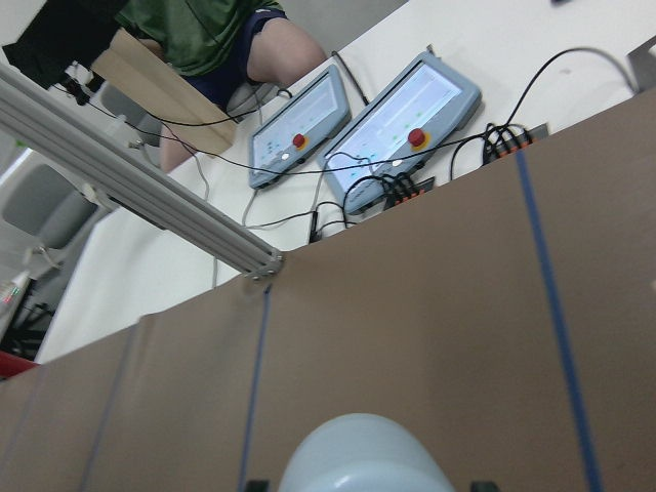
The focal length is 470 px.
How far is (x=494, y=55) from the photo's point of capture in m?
0.821

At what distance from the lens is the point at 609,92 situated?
2.086 feet

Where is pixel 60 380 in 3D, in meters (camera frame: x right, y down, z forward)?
(-0.609, 0.310, 1.073)

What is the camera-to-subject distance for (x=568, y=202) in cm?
48.3

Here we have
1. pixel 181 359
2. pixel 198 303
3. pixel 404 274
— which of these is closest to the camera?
pixel 404 274

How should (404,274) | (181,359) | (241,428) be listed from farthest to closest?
1. (181,359)
2. (241,428)
3. (404,274)

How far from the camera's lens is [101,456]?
0.809m

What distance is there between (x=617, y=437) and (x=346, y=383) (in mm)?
277

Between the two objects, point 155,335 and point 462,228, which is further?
point 155,335

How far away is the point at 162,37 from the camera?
4.837ft

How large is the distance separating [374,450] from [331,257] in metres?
0.522

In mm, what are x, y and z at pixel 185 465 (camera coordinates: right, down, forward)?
(-202, 310, 663)

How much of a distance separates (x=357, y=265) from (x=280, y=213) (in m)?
0.428

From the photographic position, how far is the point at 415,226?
603 millimetres

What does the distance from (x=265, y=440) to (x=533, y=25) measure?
77.2 cm

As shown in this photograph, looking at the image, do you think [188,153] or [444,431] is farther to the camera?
[188,153]

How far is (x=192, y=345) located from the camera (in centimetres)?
79.9

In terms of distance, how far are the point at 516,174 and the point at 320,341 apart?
0.313m

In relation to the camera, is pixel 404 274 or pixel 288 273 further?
pixel 288 273

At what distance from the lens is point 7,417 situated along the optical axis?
3.854 ft

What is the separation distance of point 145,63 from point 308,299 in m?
0.892

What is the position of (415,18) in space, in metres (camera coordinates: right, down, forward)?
(0.191, -0.499, 1.048)

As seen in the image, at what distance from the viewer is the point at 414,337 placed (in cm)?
52.4
